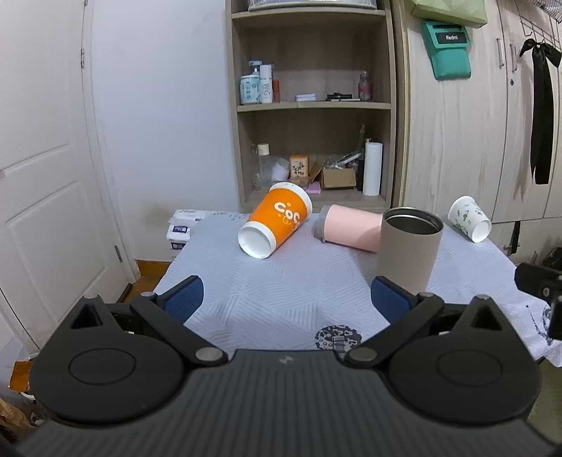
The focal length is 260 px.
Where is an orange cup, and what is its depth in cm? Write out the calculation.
Location: (285, 207)
Endpoints: (256, 207), (291, 234)
Size in pixels = √((291 − 256)² + (234 − 207)²) = 44 px
True size ≈ 7.1 cm
Distance from the camera = focal length × true size / size in pixels = 260 × 7.1 / 44 = 42.0 cm
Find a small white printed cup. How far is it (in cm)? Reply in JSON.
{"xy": [467, 216], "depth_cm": 41.3}
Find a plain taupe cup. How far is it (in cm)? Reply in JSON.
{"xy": [406, 259], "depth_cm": 26.5}
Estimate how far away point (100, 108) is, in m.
1.049
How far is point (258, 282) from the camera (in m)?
0.353
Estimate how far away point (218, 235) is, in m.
0.485
